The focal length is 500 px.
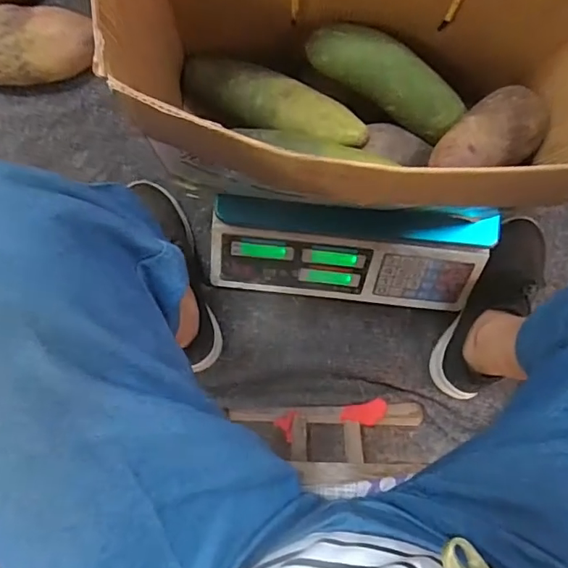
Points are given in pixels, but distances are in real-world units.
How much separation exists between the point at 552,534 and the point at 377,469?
0.620ft

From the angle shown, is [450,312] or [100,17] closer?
[100,17]

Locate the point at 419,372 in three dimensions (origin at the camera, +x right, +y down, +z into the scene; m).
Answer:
(0.179, 0.117, 0.665)

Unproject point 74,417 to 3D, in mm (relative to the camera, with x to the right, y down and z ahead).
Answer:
(-92, 59, 222)

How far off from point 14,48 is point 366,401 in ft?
2.02

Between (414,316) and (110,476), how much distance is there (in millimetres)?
497

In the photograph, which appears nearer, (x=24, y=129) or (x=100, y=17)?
(x=100, y=17)

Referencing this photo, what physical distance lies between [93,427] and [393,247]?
0.44 meters

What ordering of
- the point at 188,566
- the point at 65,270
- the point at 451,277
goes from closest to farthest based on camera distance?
the point at 65,270, the point at 188,566, the point at 451,277

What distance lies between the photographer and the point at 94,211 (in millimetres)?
239

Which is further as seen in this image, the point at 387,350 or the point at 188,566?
the point at 387,350

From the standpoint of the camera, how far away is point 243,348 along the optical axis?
2.190 feet

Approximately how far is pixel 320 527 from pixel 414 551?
64 mm

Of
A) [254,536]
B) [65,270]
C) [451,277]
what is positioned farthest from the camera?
[451,277]

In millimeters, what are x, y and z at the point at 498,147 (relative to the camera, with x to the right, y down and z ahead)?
(186, -118, 437)

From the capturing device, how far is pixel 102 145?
65.7 centimetres

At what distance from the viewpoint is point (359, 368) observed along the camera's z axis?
0.65 meters

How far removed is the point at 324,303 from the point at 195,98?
0.30 metres

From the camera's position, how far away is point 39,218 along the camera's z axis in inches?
8.32

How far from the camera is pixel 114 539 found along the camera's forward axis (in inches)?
10.01

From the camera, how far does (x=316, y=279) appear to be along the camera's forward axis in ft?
2.09

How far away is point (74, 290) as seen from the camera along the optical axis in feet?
0.71

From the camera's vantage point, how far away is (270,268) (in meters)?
0.63
